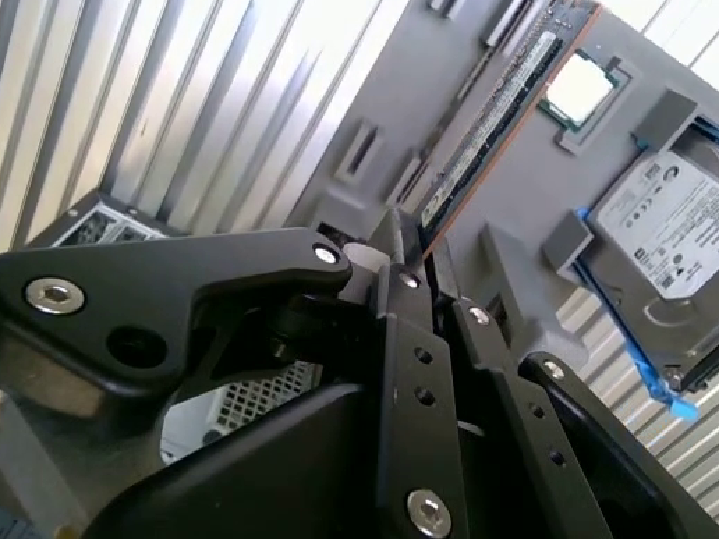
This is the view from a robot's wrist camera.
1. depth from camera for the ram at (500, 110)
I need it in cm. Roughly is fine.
Roughly 13 centimetres from the viewpoint.
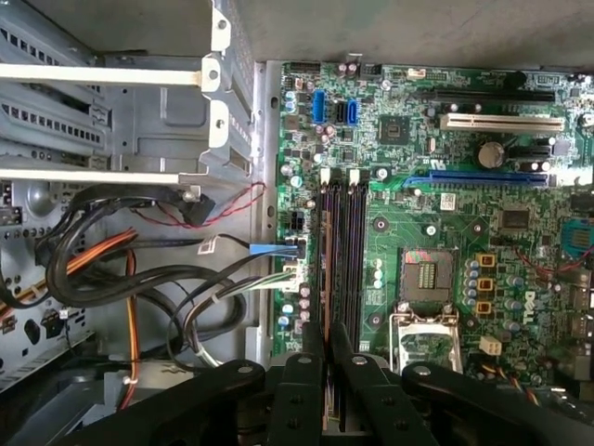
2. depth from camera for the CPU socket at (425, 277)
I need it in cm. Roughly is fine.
Roughly 29 centimetres from the viewpoint.
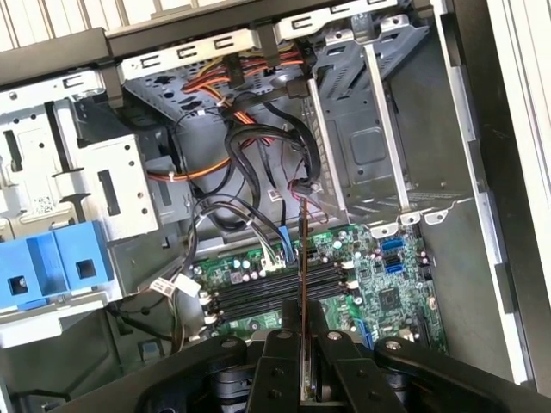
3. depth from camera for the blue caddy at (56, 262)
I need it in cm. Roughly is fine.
Roughly 21 centimetres from the viewpoint.
